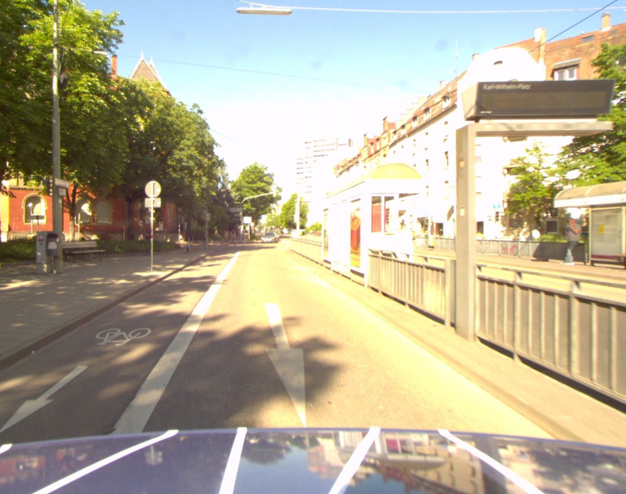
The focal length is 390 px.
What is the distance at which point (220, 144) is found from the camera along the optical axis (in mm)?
23796

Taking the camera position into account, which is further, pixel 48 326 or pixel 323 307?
pixel 323 307

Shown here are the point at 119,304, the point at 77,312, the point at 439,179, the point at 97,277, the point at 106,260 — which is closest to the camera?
the point at 77,312

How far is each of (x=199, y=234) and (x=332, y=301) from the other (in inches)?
1548

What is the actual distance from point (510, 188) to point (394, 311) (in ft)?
136

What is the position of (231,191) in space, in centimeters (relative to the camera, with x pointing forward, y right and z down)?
(5927, -1312, -869)

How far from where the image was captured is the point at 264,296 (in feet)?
31.9

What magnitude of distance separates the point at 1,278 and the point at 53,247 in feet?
5.99

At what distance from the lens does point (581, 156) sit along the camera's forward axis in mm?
27750

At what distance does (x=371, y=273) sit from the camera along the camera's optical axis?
914 cm

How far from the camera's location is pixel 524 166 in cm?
4152

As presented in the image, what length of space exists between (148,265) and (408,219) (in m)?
48.0

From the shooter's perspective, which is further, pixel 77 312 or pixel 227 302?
pixel 227 302

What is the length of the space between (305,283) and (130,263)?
9021mm

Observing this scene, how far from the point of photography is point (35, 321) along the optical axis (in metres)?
6.24

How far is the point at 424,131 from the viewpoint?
2140 inches

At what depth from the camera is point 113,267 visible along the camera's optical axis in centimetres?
1450

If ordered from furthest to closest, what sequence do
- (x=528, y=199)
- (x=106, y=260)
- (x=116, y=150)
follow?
(x=528, y=199) > (x=116, y=150) > (x=106, y=260)

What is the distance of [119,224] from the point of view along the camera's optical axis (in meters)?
37.6

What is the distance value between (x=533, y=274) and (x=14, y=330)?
52.6 feet

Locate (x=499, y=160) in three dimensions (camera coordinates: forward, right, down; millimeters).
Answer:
(44576, 18497, -9025)

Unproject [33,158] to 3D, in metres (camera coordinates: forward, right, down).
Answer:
(14.53, -11.80, -3.72)

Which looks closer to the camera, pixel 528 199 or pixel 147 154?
pixel 147 154
